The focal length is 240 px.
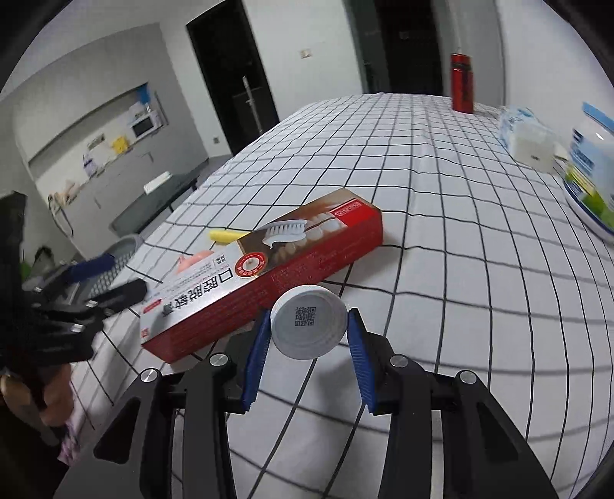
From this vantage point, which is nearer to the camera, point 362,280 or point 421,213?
point 362,280

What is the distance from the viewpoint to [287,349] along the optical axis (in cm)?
11.6

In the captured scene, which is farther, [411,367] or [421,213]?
[421,213]

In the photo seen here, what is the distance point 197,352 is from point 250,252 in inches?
3.49

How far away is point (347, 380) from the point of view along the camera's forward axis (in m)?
0.13

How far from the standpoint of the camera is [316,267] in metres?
0.17

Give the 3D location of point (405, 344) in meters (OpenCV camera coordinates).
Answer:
(0.061, 0.052, 0.133)

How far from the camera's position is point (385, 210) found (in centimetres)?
22.3

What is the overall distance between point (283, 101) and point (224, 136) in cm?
97.5

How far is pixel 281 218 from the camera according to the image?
0.623 ft

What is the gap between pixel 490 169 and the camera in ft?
0.81

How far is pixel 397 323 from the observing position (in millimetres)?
144

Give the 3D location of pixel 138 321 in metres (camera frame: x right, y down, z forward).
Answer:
(-0.177, 0.062, 0.194)

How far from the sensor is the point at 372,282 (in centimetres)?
17.1

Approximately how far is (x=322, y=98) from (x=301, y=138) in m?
1.91

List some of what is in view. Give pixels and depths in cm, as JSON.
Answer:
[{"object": "white round cap", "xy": [309, 326], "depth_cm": 11.3}, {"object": "red toothpaste box", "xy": [265, 269], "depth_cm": 15.4}]

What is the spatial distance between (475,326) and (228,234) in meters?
0.24

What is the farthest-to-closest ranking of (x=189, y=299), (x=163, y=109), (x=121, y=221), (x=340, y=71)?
(x=163, y=109), (x=340, y=71), (x=121, y=221), (x=189, y=299)
